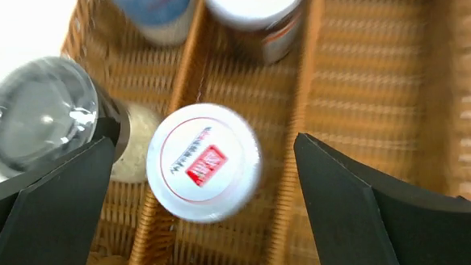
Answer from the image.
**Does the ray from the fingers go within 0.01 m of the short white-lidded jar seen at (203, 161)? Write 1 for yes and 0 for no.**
0

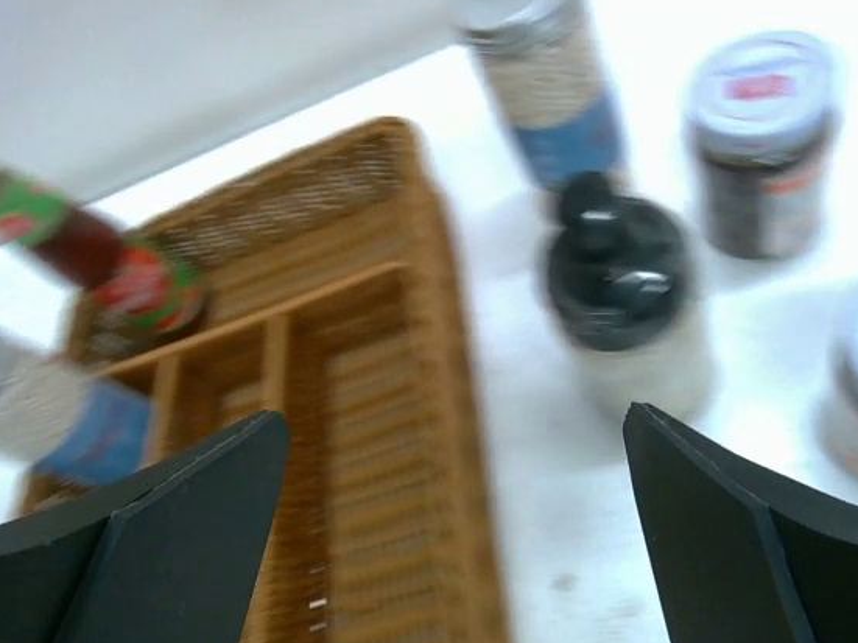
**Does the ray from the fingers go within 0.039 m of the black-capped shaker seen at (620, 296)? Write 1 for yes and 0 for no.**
0

